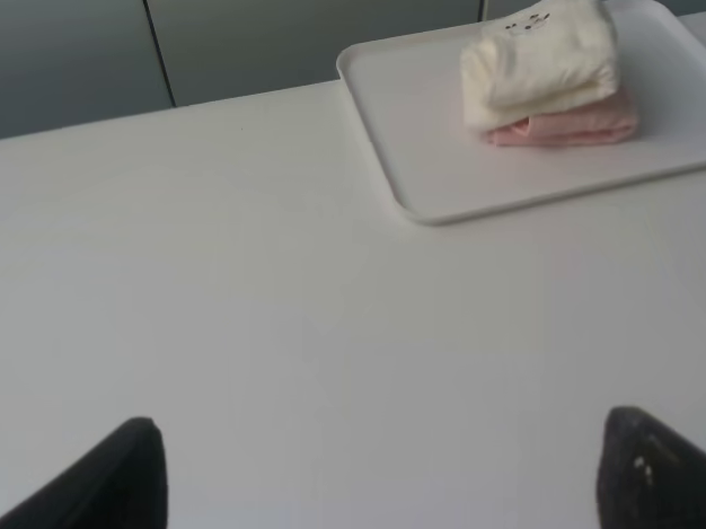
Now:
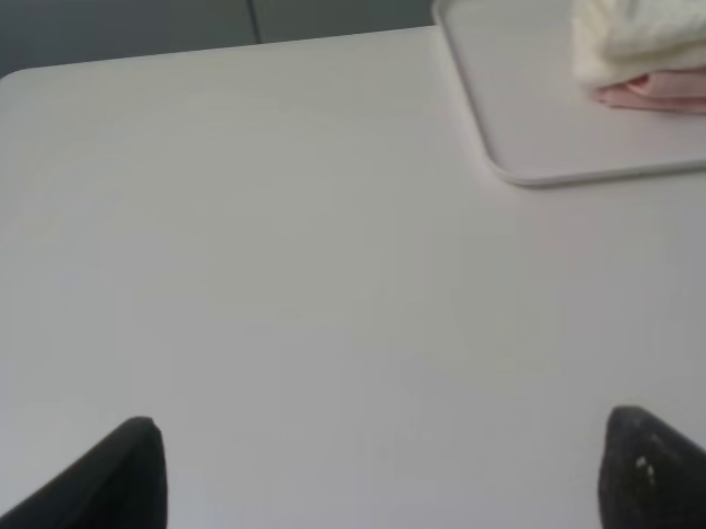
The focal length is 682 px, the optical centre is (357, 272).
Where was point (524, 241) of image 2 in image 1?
[438, 277]
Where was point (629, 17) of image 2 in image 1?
[505, 73]
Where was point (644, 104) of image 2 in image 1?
[527, 141]
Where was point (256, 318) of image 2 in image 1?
[207, 377]
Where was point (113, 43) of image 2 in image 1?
[28, 115]
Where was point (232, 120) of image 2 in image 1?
[159, 186]
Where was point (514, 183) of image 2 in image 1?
[420, 222]
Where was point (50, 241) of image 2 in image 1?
out of view
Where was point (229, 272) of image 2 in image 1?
[176, 335]
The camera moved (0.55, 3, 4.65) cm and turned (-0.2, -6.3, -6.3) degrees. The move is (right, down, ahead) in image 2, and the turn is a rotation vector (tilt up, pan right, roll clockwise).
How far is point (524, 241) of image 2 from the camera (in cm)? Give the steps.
In image 1: (438, 277)
Lens distortion: small
With the camera's turn undone = (438, 277) rotated by (0.2, 6.3, 6.3) degrees = (514, 288)
Parallax in y = 288 − 241 = 47 px
Pixels from centre = 288 − 272 = 16 px
Depth = (focal length × move down − pixels from centre × move ahead) / parallax = (682 × 3 − 16 × 4.65) / 47 = (2046 − 74.4) / 47 = 1971.6 / 47 = 41.9 cm
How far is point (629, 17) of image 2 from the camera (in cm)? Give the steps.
In image 1: (505, 73)
Lens distortion: small
With the camera's turn undone = (505, 73) rotated by (0.2, 6.3, 6.3) degrees = (608, 86)
Parallax in y = 86 − 17 = 69 px
Pixels from centre = 86 − 272 = -186 px
Depth = (focal length × move down − pixels from centre × move ahead) / parallax = (682 × 3 − (-186) × 4.65) / 69 = (2046 − (-864.9)) / 69 = 2910.9 / 69 = 42.2 cm
